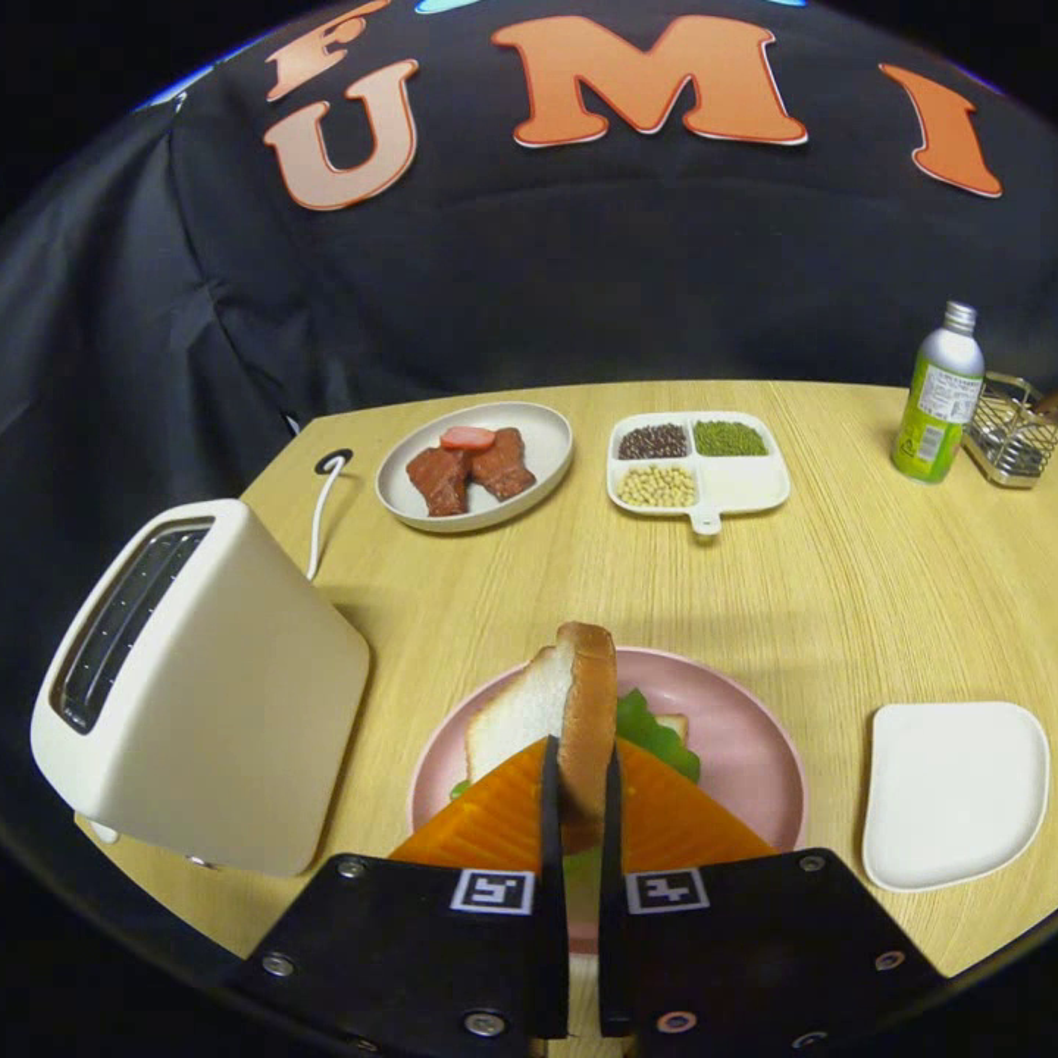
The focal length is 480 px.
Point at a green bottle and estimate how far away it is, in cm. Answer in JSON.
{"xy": [945, 384], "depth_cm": 29.4}
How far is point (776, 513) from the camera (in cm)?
38.0
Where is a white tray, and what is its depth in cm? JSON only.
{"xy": [742, 482], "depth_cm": 39.2}
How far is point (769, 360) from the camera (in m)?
0.598
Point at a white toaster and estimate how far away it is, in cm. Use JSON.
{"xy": [207, 673], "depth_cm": 15.8}
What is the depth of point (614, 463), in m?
0.430
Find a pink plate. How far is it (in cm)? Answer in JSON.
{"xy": [742, 747], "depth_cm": 22.8}
